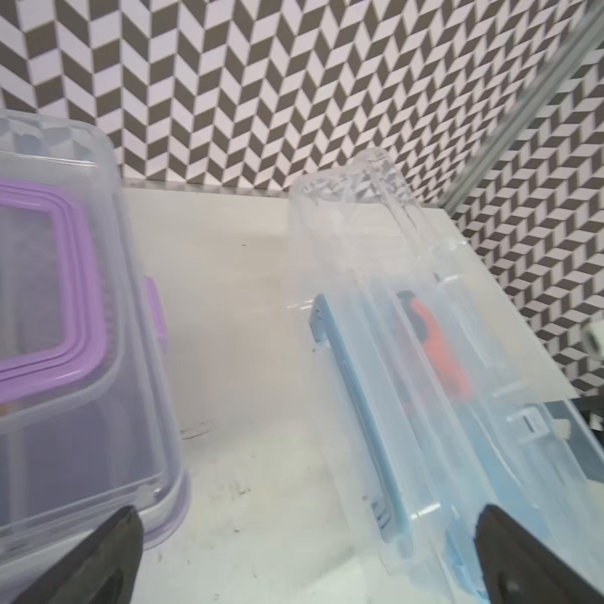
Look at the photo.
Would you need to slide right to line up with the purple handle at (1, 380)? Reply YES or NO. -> NO
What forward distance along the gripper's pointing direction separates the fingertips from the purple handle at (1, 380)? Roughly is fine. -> roughly 2 inches
